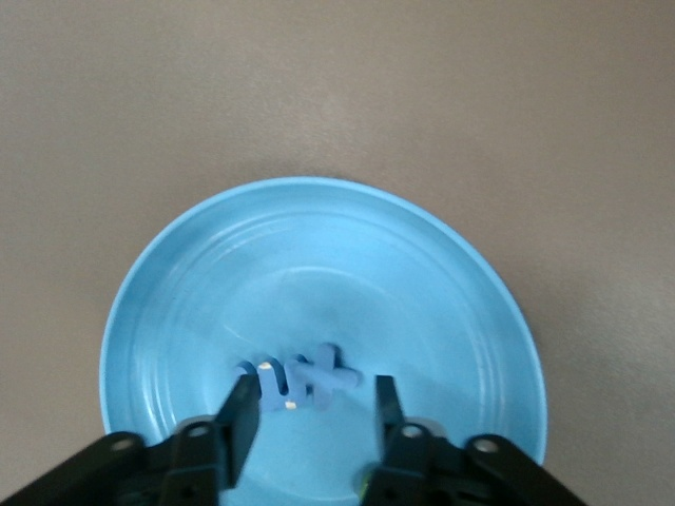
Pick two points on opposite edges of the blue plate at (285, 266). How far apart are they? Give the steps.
Physical size ≈ 18.6 cm
Opposite edges: (103, 341), (532, 341)
Size in the image = 532 - 103 = 429 px
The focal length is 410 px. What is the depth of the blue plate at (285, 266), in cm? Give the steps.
Distance from the camera = focal length × physical size / size in the image = 410 × 18.6 / 429 = 17.8 cm
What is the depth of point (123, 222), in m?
0.21
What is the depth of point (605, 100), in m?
0.17
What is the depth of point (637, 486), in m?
0.18
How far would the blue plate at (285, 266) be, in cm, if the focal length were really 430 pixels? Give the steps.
Distance from the camera = focal length × physical size / size in the image = 430 × 18.6 / 429 = 18.6 cm
